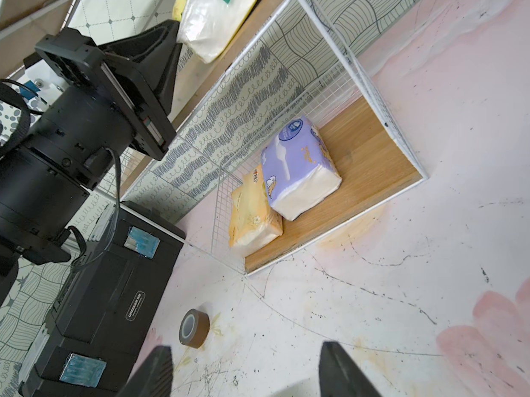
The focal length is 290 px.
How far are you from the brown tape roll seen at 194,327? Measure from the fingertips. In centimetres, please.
Around 43.4 centimetres to the brown tape roll seen at 194,327.
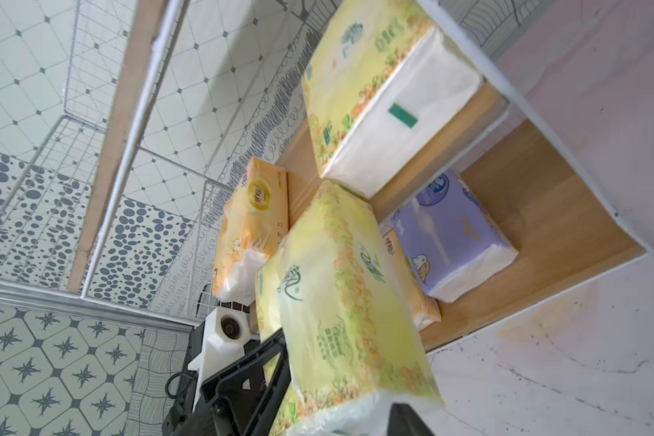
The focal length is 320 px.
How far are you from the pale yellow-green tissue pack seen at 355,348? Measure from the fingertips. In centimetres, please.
Around 4.1 centimetres to the pale yellow-green tissue pack seen at 355,348.
